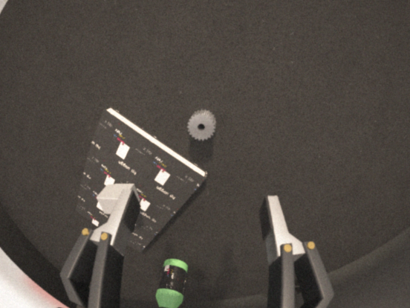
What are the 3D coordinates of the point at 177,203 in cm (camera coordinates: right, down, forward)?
(-3.6, 6.5, 22.9)

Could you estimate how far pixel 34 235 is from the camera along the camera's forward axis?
40.3 centimetres

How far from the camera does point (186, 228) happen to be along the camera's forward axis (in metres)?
0.270

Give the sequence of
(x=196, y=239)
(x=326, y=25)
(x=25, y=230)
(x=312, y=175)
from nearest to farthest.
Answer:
(x=326, y=25) < (x=312, y=175) < (x=196, y=239) < (x=25, y=230)

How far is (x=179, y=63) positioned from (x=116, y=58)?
0.257ft

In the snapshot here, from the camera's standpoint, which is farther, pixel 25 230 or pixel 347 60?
pixel 25 230

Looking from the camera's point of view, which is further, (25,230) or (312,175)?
(25,230)

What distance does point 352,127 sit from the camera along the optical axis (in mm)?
179

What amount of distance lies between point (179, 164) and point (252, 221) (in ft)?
0.466

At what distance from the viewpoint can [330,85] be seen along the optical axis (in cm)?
16.3

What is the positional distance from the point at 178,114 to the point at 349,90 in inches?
8.26

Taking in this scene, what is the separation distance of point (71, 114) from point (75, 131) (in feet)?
0.085

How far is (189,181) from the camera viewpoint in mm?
213

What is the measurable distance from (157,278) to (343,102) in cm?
50.6

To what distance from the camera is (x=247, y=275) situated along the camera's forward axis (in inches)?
12.80

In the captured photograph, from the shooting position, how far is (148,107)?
19.5 cm

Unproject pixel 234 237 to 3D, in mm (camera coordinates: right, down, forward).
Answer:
(47, 137, 271)

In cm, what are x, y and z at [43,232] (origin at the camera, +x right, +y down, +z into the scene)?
(-51.4, 23.5, 36.8)

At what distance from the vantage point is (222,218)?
0.835 ft

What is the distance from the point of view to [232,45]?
160 millimetres

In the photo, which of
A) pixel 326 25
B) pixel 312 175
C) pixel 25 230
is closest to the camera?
pixel 326 25

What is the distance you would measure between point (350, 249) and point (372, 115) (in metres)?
0.319

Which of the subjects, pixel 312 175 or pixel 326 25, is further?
pixel 312 175
